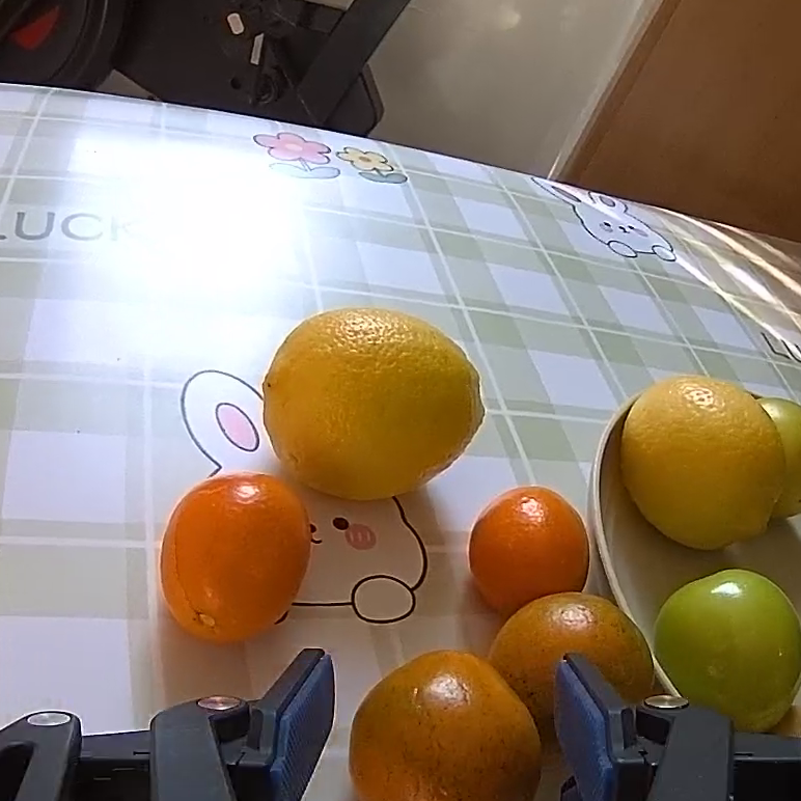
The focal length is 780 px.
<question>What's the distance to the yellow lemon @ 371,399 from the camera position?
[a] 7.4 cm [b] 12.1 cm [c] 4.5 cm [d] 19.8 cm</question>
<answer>[d] 19.8 cm</answer>
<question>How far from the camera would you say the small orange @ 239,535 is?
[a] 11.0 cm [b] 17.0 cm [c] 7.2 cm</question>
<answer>[b] 17.0 cm</answer>
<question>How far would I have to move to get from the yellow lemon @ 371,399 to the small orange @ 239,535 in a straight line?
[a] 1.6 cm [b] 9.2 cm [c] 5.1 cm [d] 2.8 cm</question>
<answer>[c] 5.1 cm</answer>
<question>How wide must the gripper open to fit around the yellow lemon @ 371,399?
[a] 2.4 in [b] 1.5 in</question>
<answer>[a] 2.4 in</answer>
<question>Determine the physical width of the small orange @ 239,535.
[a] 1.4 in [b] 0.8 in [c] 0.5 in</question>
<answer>[a] 1.4 in</answer>
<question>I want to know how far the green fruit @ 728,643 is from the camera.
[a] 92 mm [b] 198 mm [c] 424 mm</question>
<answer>[b] 198 mm</answer>
